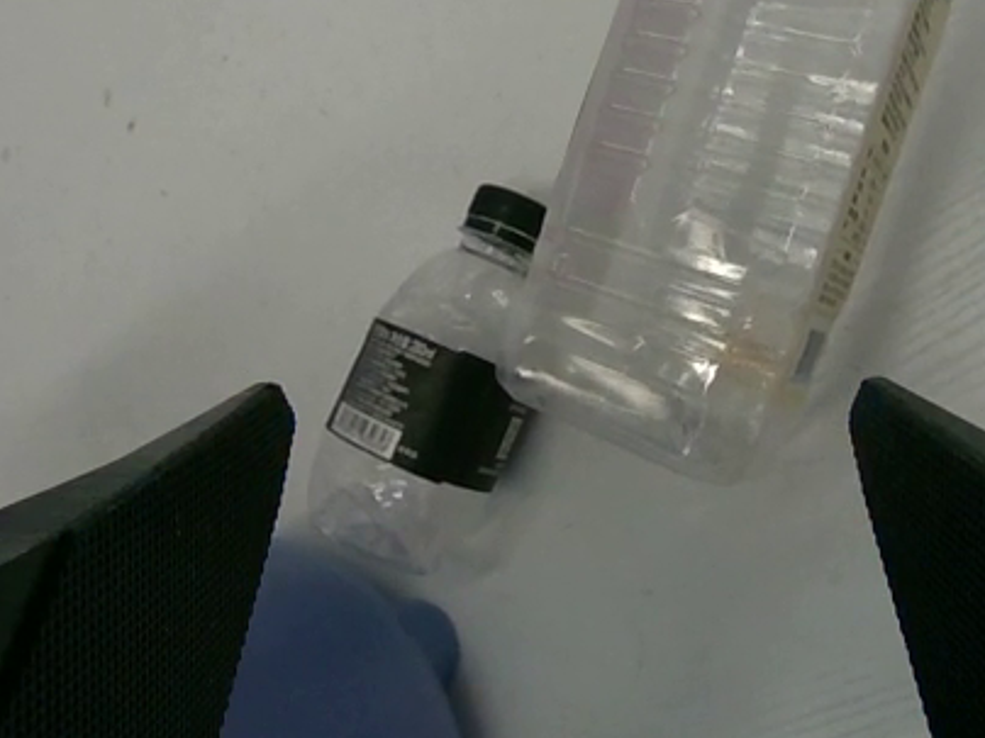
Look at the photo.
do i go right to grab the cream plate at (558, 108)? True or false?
I can't tell, because I don't see any cream plate.
At which pixel can you see a small black-label bottle, and how far away, in millimeters?
(420, 415), 312 millimetres
